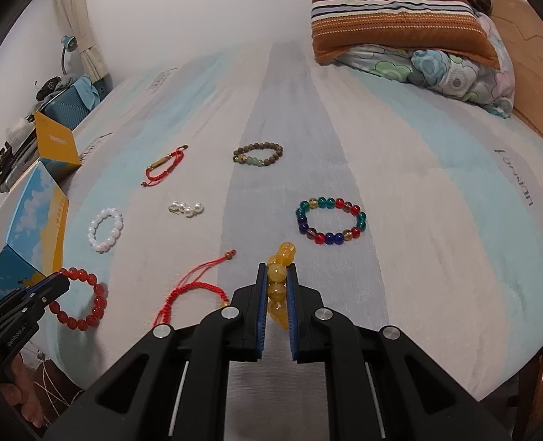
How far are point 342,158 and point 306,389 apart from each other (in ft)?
0.861

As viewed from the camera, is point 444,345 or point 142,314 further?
point 142,314

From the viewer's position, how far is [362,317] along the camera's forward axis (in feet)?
0.507

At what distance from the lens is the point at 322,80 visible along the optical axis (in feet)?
1.703

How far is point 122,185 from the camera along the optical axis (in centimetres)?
30.1

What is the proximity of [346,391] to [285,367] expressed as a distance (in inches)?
4.76

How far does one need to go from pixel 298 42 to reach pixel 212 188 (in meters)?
1.013

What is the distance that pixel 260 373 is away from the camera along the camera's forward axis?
5.42 inches

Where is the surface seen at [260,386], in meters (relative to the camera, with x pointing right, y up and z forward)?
(-0.009, -0.126, 0.131)

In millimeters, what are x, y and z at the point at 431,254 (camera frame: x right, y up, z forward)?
(158, -35, 174)

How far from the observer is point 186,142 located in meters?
0.352

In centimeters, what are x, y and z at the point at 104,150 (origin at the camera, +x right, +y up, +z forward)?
(-44.6, 18.3, 43.5)

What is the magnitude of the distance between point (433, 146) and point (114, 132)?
31.85 inches

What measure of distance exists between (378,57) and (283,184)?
0.659 meters

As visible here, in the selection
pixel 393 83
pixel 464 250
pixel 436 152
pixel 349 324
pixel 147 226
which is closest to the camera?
pixel 349 324

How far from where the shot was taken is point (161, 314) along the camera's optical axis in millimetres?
172

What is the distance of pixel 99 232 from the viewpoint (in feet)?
0.801

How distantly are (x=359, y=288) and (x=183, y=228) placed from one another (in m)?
0.189

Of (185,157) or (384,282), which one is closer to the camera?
(384,282)

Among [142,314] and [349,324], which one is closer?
[349,324]

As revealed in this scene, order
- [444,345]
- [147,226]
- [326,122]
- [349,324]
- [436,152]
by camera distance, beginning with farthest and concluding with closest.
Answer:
1. [326,122]
2. [436,152]
3. [147,226]
4. [444,345]
5. [349,324]

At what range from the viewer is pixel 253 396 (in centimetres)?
12.6

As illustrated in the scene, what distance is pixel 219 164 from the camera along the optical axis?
290mm
